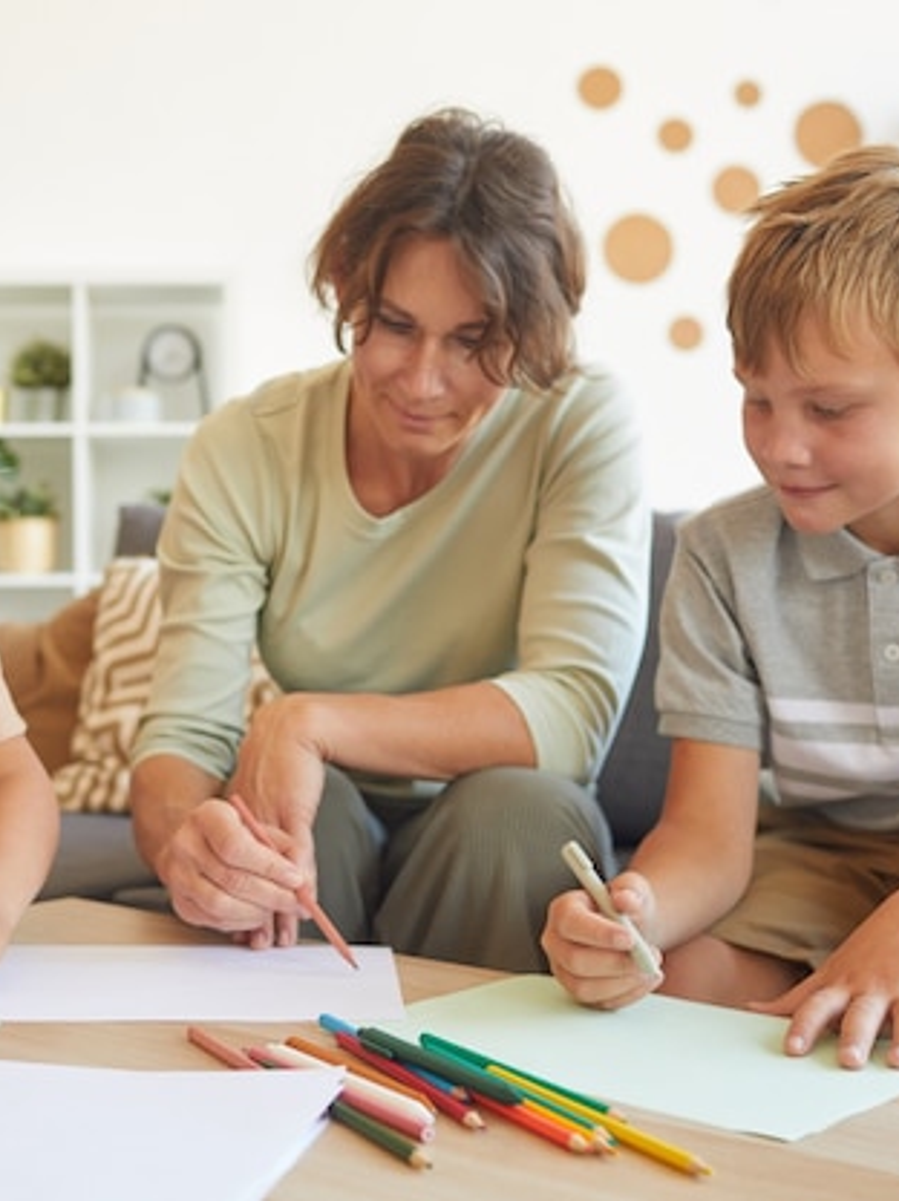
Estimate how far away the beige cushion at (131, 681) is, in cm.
220.3
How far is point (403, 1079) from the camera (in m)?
0.769
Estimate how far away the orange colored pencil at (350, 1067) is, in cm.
81.9
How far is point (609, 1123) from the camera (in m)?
0.701
